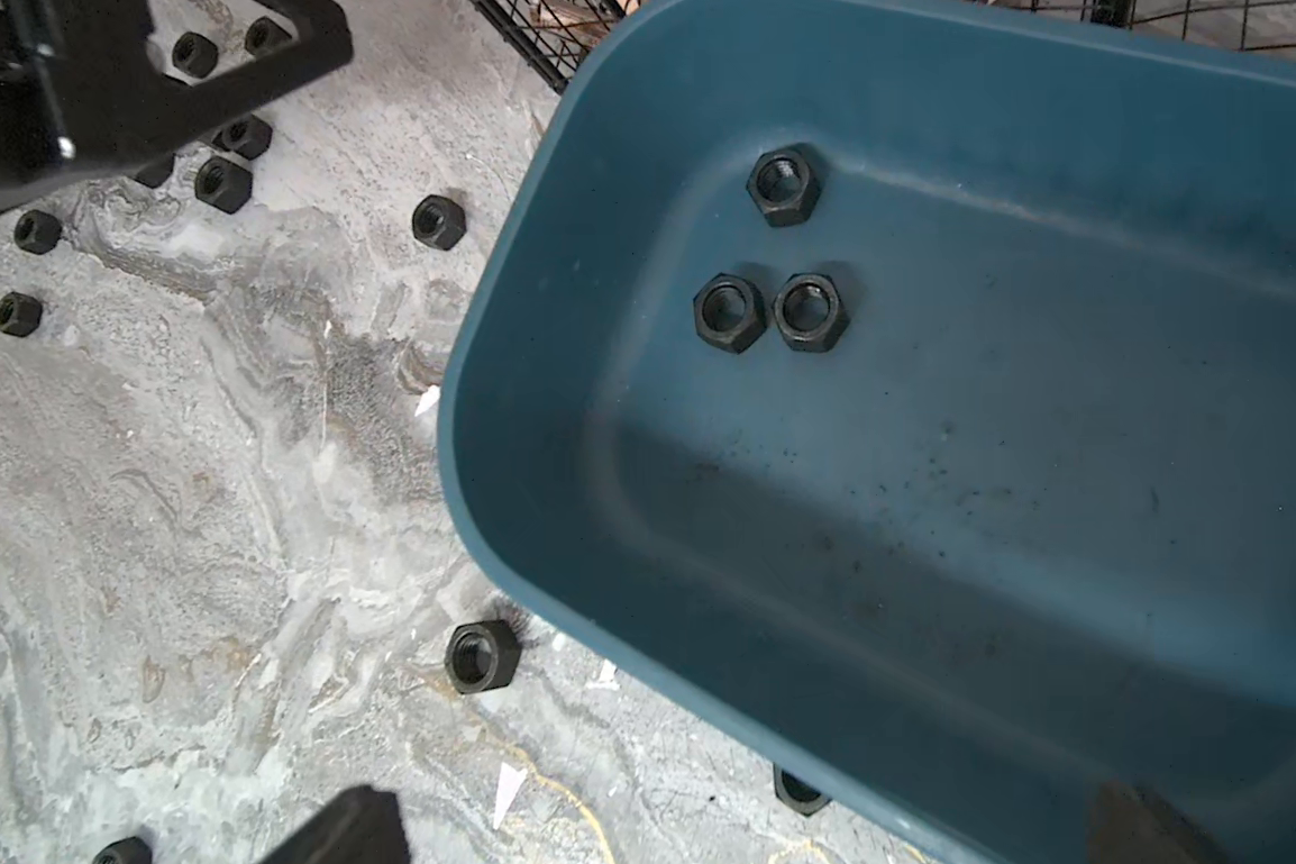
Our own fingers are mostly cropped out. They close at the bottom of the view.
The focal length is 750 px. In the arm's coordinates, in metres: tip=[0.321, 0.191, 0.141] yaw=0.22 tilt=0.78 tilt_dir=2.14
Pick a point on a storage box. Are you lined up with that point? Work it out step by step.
Storage box: pixel (1119, 489)
Where the gripper would land, going straight down: (895, 717)
Error right in the image ≈ 0.062 m
Error up in the image ≈ 0.056 m
Image right, in the arm's axes = (cos(yaw), sin(yaw)) = (cos(0.22), sin(0.22)) = (0.976, 0.218)
Image up, in the arm's axes = (-sin(yaw), cos(yaw)) = (-0.218, 0.976)
Move = error right × image right + error up × image up = 0.062 × (0.976, 0.218) + 0.056 × (-0.218, 0.976) = (0.048, 0.068) m
Goal = tip + move = (0.321, 0.191) + (0.048, 0.068) = (0.369, 0.259) m
Distance to move = √(0.048² + 0.068²) = 0.083 m
Lined up (within 0.02 m)? 0.083 ≥ 0.02, so no
